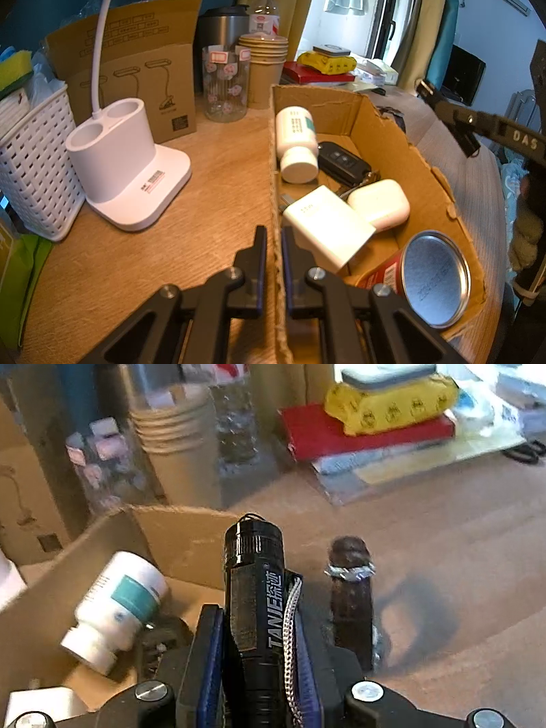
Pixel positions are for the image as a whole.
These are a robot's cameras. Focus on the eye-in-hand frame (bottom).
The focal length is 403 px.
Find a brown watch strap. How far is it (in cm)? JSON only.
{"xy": [352, 599], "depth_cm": 19.5}
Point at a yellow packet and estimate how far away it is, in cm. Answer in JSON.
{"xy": [393, 404], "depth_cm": 37.3}
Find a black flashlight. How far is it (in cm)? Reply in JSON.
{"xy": [254, 566], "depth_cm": 12.5}
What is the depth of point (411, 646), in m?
0.221
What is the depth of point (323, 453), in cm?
39.1
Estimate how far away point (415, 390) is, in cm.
37.2
